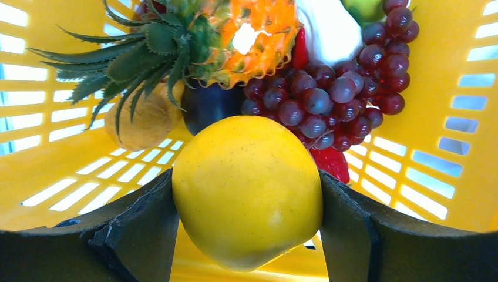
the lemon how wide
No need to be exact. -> 7 cm
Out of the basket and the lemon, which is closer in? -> The lemon
